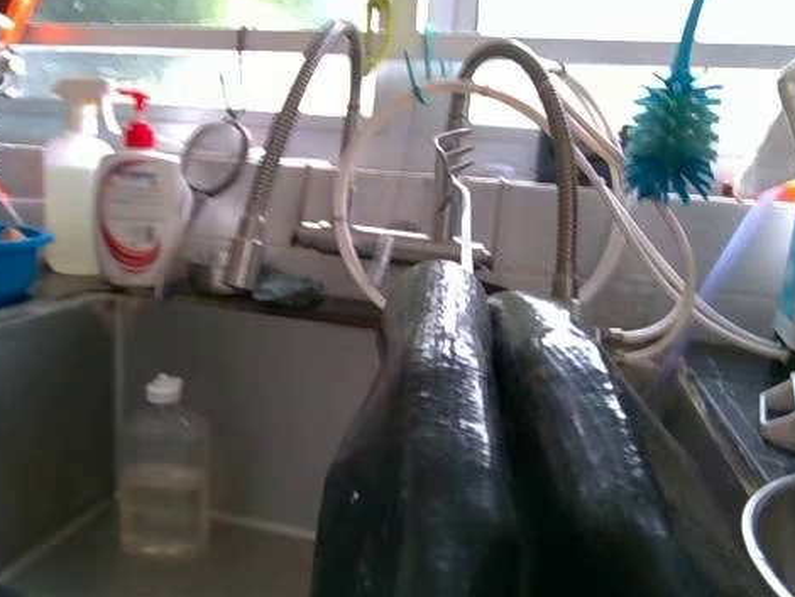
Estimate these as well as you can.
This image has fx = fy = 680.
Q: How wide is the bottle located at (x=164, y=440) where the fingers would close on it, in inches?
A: My estimate is 3.1 inches.
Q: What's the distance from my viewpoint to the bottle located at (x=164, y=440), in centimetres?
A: It's 61.2 centimetres away.
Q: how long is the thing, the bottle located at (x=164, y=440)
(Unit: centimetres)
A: I make the bottle located at (x=164, y=440) about 17.2 centimetres.
